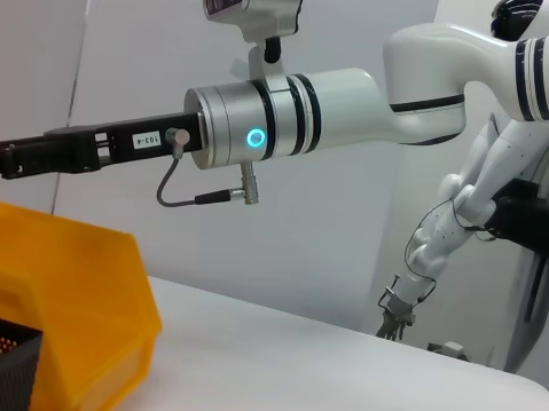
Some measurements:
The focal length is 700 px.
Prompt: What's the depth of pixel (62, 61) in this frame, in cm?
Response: 80.7

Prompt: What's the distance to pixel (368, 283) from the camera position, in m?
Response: 0.832

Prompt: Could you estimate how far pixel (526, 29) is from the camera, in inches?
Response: 79.3

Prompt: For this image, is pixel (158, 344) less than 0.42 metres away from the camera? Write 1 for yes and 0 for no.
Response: 0

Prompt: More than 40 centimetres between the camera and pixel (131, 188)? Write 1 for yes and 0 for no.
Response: 1

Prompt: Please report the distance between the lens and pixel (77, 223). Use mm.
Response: 501

